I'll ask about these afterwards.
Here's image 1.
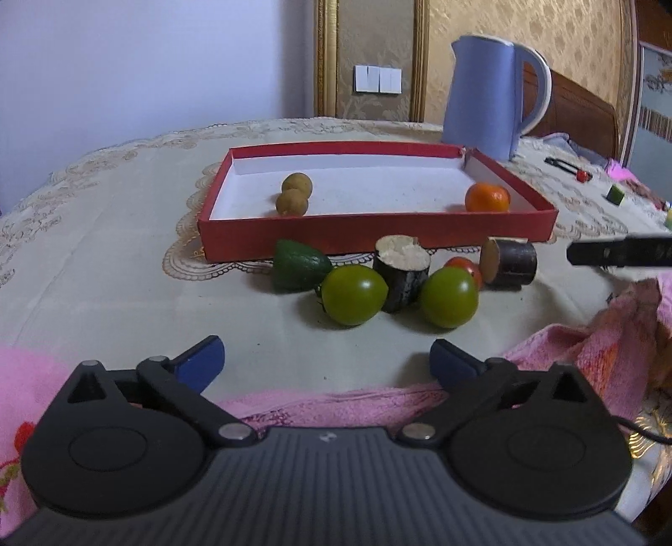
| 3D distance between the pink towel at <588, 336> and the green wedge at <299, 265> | 18.3 centimeters |
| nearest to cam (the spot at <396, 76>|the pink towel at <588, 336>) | the pink towel at <588, 336> |
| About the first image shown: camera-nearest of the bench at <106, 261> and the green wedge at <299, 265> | the green wedge |
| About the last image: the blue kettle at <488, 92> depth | 42.1 centimeters |
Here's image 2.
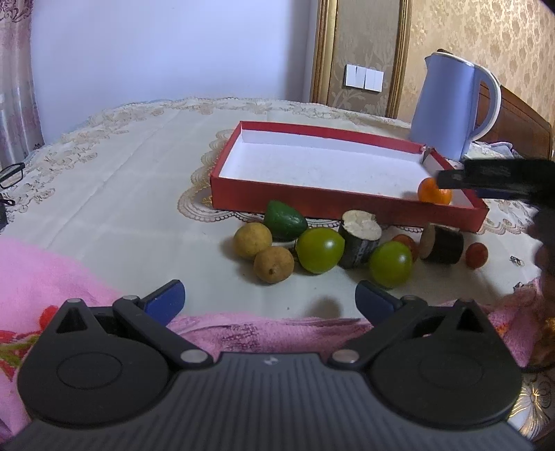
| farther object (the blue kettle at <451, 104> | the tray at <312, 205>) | the blue kettle |
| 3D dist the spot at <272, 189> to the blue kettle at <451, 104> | 46.2 centimeters |
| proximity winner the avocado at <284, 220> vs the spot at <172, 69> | the avocado at <284, 220> |
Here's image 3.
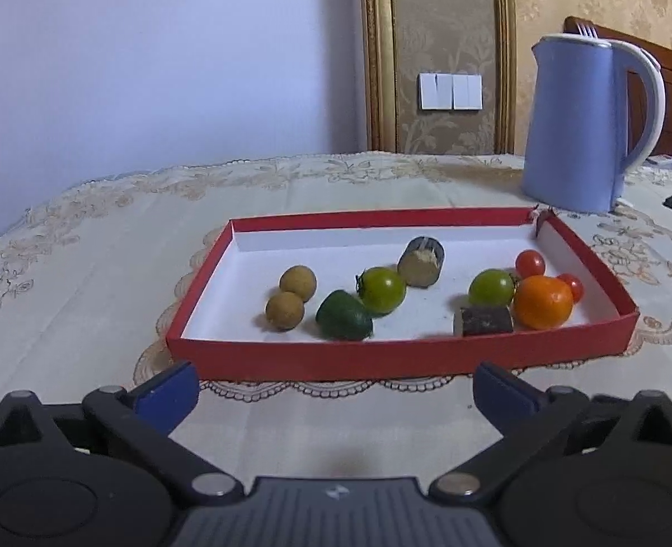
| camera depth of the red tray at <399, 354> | 23.0 centimeters |
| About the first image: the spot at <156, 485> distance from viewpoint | 3.9 centimeters |
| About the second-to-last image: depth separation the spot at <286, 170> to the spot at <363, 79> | 54.9 centimeters |
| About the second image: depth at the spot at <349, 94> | 89.2 centimeters |
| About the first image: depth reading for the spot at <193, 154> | 44.1 centimeters |
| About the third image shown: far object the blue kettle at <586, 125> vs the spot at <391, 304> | the blue kettle at <586, 125> |
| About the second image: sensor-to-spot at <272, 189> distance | 21.7 centimeters |
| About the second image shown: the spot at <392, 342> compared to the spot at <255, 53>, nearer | the spot at <392, 342> |
